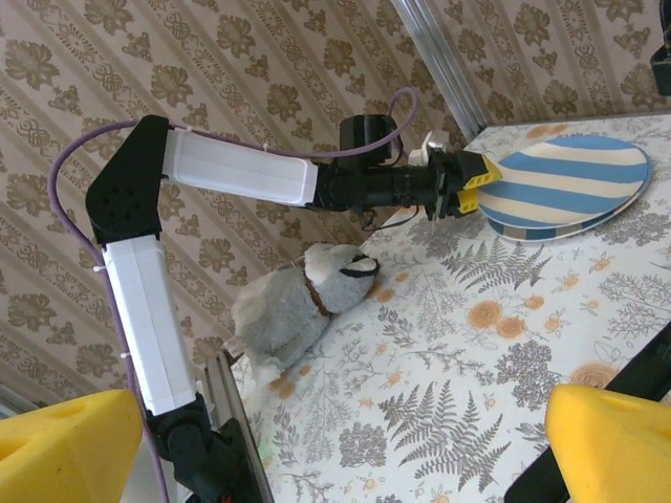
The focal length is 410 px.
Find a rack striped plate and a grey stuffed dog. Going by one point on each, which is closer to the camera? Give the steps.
Rack striped plate: pixel (562, 182), depth ~ 54.3 cm
Grey stuffed dog: pixel (283, 311), depth ~ 59.9 cm
Compare the depths: 54.3 < 59.9
Closer: rack striped plate
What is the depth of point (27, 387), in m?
0.697
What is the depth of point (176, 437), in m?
0.440
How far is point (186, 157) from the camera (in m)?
0.421
